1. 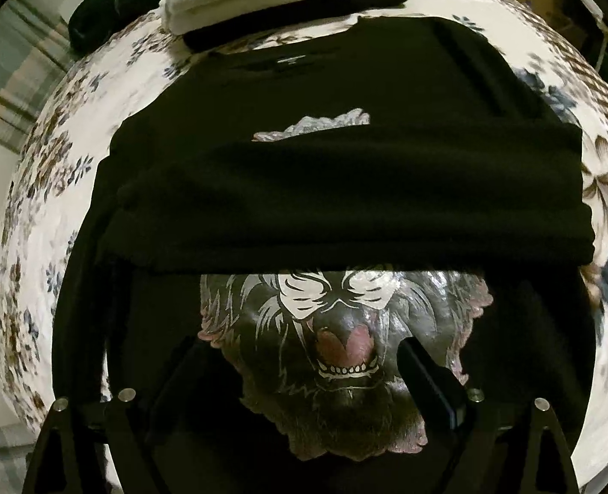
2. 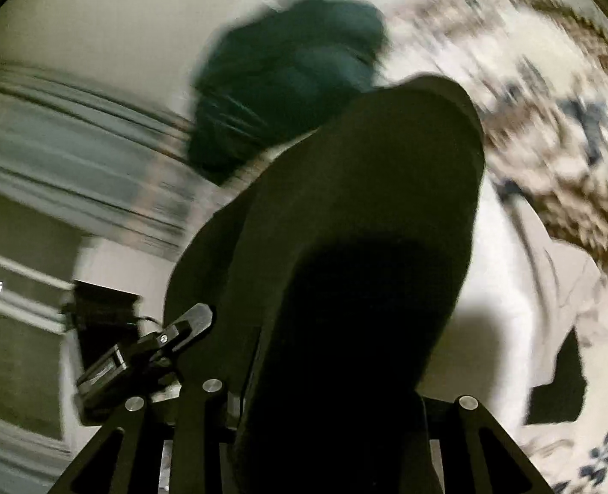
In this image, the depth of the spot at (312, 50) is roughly 52.3 cm.
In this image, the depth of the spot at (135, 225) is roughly 122.7 cm.
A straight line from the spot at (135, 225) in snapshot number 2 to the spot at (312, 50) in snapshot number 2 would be 123.0 cm long.
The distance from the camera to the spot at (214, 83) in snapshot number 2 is 65.0 cm.
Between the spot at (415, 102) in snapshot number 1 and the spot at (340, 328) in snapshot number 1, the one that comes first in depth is the spot at (340, 328) in snapshot number 1.
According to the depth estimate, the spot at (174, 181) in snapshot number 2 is 138.4 cm from the camera.
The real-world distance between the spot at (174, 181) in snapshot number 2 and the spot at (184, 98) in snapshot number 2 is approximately 50.3 cm.
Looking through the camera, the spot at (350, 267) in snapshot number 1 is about 14.3 cm away.
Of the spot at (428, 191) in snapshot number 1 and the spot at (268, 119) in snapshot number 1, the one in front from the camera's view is the spot at (428, 191) in snapshot number 1.
